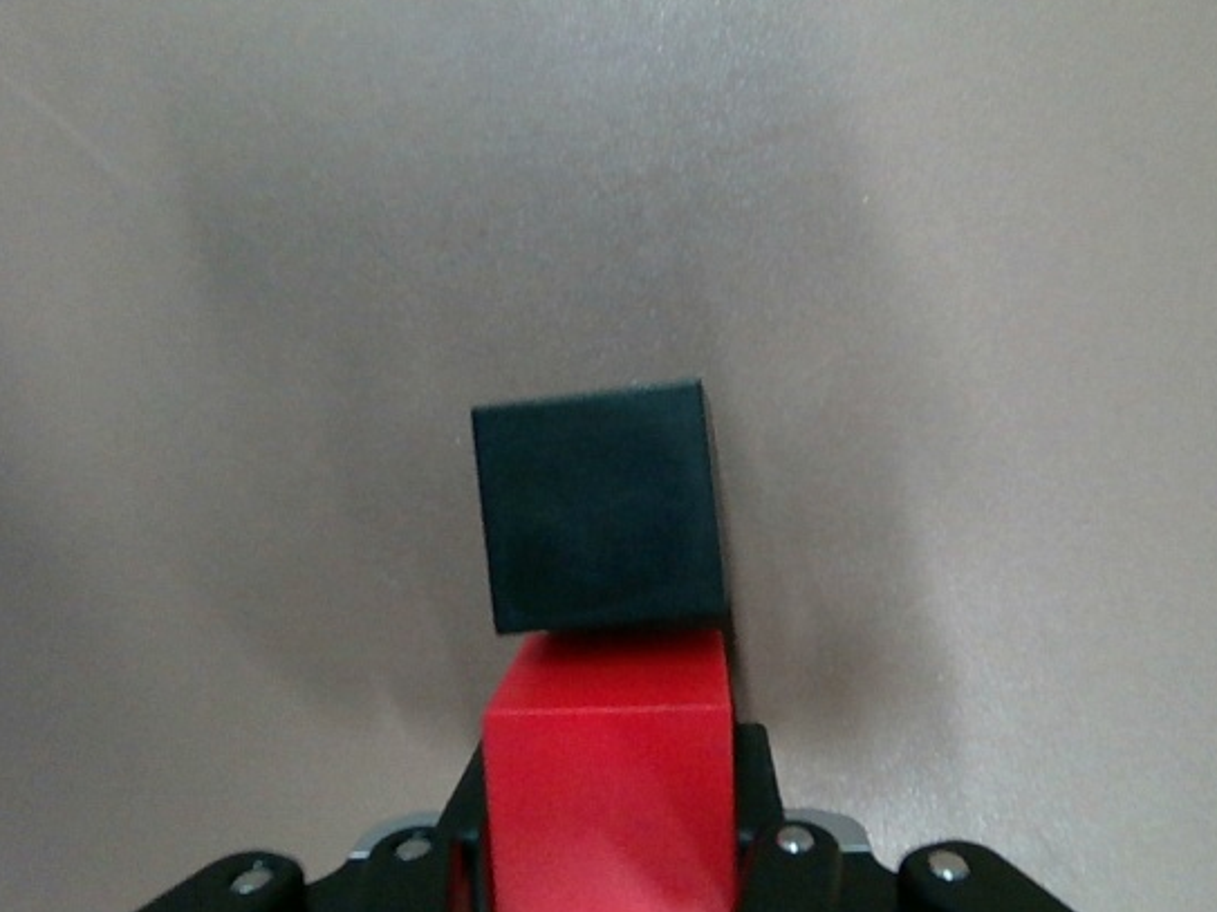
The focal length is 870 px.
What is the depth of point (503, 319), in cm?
16.3
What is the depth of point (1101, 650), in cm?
15.5
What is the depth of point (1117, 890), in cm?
15.4
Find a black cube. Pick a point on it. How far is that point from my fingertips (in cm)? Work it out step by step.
Where the fingertips would meet: at (625, 769), depth: about 16.4 cm
Black cube: at (597, 503), depth: about 12.6 cm
Ahead = object depth - fingertip depth = 12.6 - 16.4 = -3.8 cm
Right of the fingertips: about -0.1 cm
Down from the fingertips: about -5.3 cm
Straight-line distance = sqrt(ahead^2 + right^2 + down^2) = sqrt((-3.8)^2 + (-0.1)^2 + (-5.3)^2) = 6.5 cm
